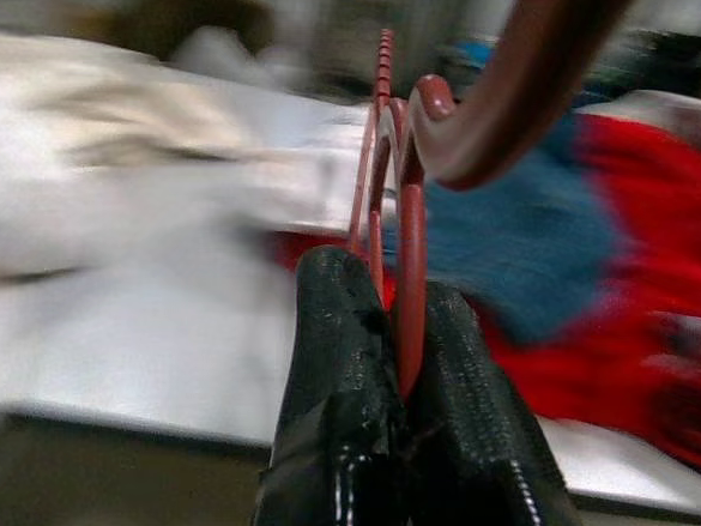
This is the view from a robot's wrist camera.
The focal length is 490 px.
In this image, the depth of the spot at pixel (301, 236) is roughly 0.326 m.
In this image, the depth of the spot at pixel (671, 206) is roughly 0.381 m.
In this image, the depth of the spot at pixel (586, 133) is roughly 0.399 m.
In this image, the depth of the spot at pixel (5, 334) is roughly 0.247 m.
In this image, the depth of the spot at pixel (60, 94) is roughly 0.417 m.
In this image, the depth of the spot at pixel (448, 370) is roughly 0.064 m.
